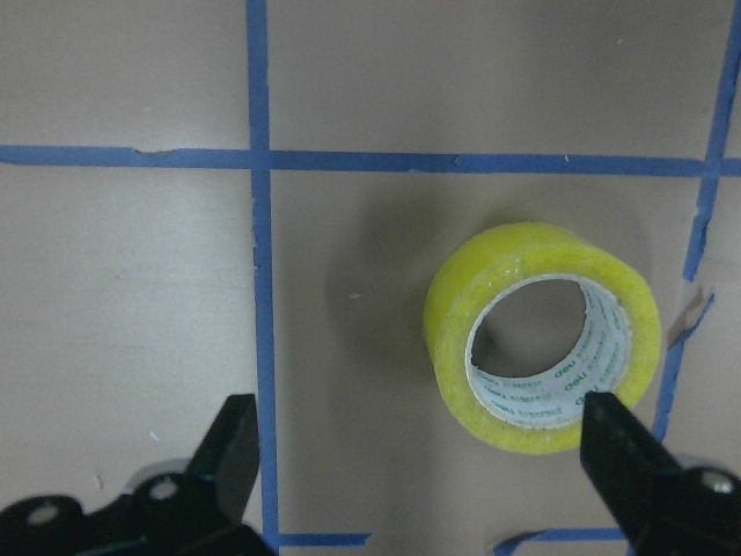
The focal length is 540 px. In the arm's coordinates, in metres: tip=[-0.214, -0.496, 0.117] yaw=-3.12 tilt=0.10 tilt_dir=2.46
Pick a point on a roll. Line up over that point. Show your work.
Roll: pixel (526, 416)
Where the gripper would land: (385, 276)
Offset right in the image ≈ 0.069 m
Offset up in the image ≈ -0.066 m
Image right, in the arm's axes = (cos(yaw), sin(yaw)) = (cos(-3.12), sin(-3.12)) = (-1.000, -0.022)
Image up, in the arm's axes = (-sin(yaw), cos(yaw)) = (0.022, -1.000)
Move = offset right × image right + offset up × image up = 0.069 × (-1.000, -0.022) + (-0.066) × (0.022, -1.000) = (-0.070, 0.064) m
New position = tip + move = (-0.214, -0.496) + (-0.070, 0.064) = (-0.284, -0.432) m
Distance to move = √((-0.070)² + 0.064²) = 0.095 m
Lined up already (within 0.02 m)? 0.095 ≥ 0.02, so no
